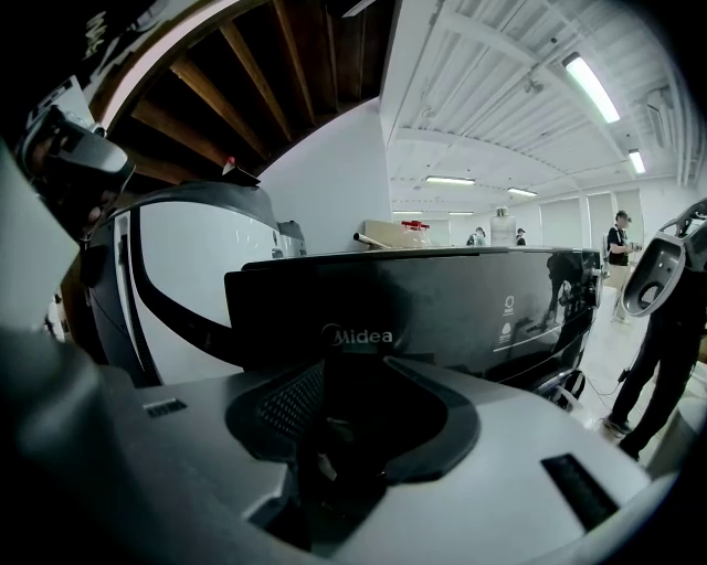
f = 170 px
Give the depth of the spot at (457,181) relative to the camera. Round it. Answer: around 298 cm
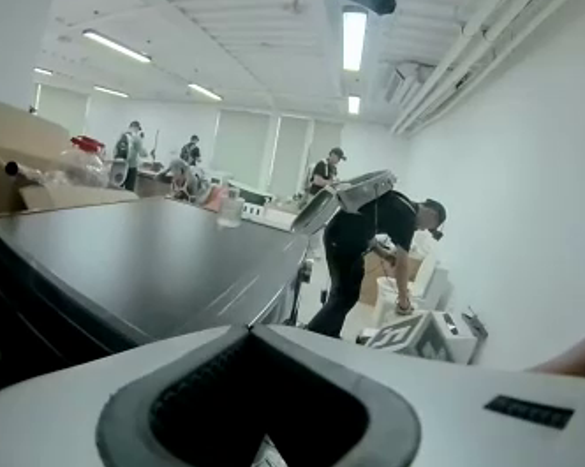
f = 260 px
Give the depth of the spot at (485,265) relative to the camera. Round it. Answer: around 194 cm
